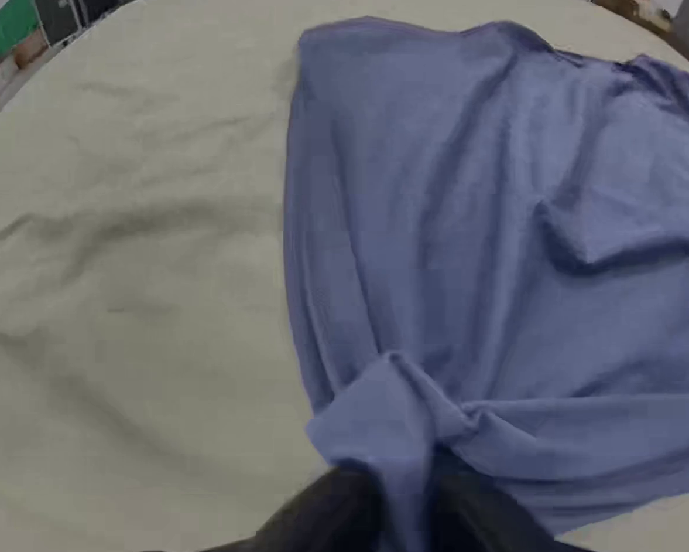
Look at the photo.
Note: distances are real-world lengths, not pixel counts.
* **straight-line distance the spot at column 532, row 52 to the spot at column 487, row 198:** 0.26 m
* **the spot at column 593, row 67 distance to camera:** 0.29 m
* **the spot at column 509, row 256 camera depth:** 0.15 m
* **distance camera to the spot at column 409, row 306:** 0.14 m
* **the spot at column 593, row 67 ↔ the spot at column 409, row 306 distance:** 0.43 m
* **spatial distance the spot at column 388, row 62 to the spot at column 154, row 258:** 0.24 m
